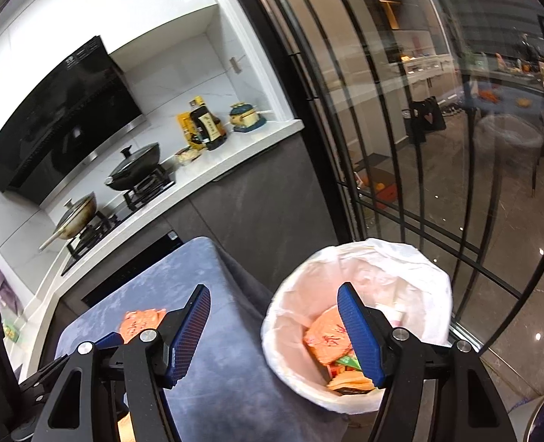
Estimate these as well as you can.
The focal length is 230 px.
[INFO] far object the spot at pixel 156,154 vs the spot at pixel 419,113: the spot at pixel 156,154
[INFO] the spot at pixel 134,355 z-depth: 62 millimeters
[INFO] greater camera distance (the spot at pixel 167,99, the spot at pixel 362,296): the spot at pixel 167,99
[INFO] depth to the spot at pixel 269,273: 1120 millimeters
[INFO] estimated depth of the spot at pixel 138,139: 1125 millimeters
